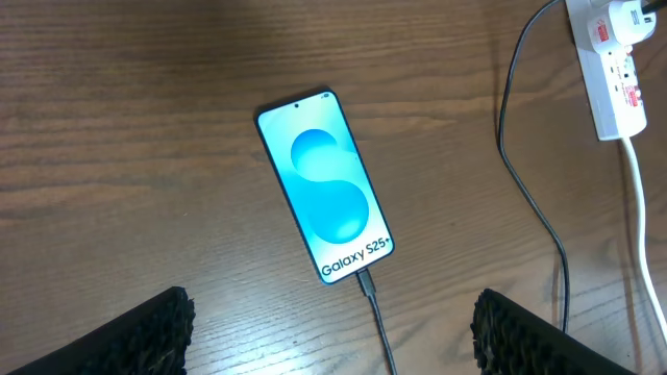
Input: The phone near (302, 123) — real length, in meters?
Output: approx. 0.161 m
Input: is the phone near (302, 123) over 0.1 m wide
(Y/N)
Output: N
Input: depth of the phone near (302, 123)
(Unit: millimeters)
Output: approx. 287 mm
